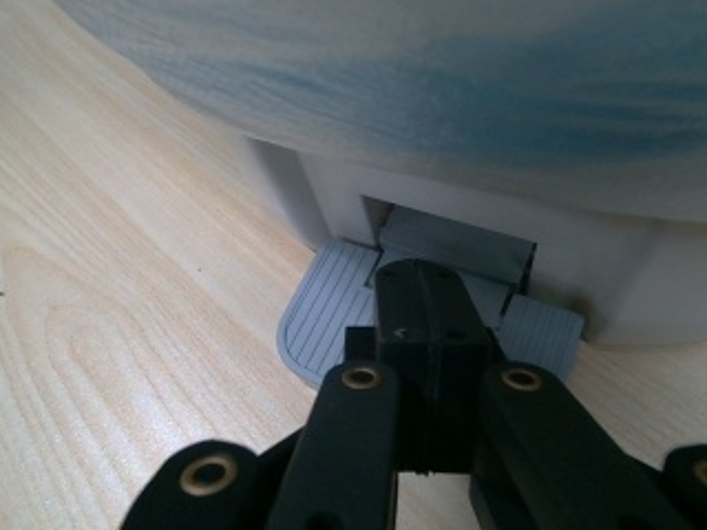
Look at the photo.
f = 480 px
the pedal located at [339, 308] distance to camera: 98 mm
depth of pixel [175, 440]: 121 mm
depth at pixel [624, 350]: 112 mm
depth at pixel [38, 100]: 220 mm
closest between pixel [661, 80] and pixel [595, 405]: pixel [661, 80]
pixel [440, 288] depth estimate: 88 mm
